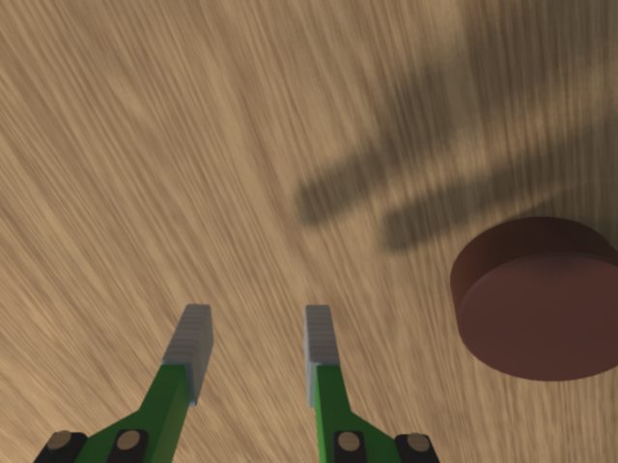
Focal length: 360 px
The camera sees the surface at 361,11 at a depth of 4.6 in.
The camera sees the cylinder at 549,301 at a depth of 4.9 in.
The camera sees the surface at 205,445 at a depth of 10.8 in.
